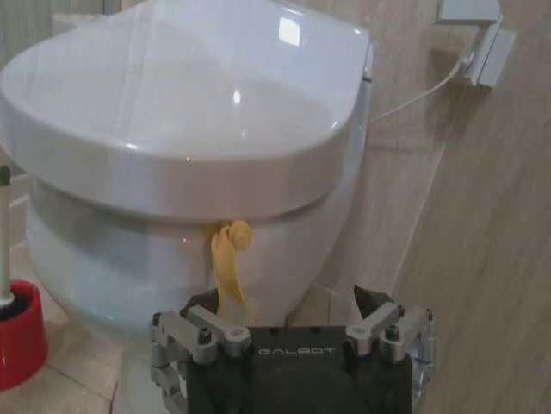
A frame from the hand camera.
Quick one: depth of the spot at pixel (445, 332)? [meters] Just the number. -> 0.636
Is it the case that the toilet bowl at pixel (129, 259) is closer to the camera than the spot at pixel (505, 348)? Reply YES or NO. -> YES
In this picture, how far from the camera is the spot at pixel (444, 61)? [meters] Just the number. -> 0.725
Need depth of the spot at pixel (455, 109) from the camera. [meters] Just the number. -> 0.749
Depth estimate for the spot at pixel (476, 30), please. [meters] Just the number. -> 0.697
